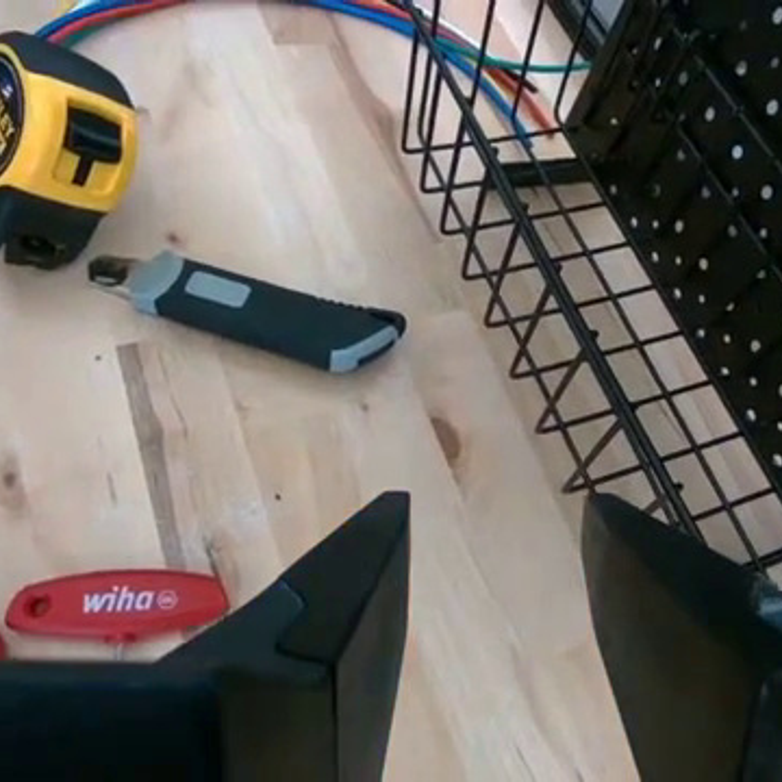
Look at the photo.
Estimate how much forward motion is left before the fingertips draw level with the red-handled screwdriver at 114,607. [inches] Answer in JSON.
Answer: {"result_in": 4.7}
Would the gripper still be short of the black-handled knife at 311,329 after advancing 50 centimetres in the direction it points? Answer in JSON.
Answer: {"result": false}
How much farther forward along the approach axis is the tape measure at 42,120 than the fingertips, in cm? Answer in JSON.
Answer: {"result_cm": 20.8}
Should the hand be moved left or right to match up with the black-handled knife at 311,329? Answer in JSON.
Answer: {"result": "left"}
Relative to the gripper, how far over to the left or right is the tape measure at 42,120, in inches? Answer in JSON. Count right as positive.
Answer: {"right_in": -6.7}
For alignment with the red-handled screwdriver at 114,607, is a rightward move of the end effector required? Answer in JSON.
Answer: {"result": false}
